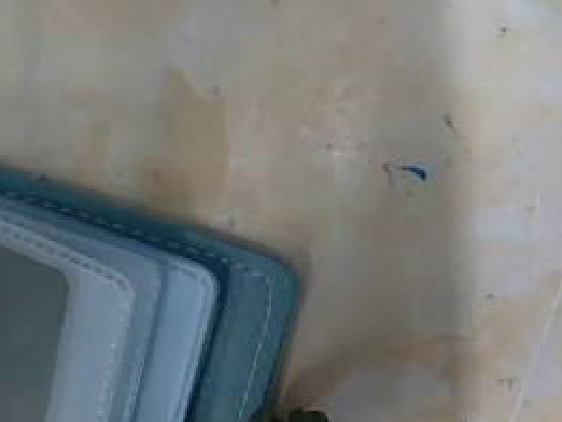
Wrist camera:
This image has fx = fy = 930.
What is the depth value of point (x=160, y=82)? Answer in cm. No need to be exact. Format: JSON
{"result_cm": 15}
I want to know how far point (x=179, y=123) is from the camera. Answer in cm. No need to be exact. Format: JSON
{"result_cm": 15}
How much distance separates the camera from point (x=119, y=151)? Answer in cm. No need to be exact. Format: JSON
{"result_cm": 15}
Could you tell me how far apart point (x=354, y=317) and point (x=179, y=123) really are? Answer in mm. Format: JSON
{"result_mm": 40}
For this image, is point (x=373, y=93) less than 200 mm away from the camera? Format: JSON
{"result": true}
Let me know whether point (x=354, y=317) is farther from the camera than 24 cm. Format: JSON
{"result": false}
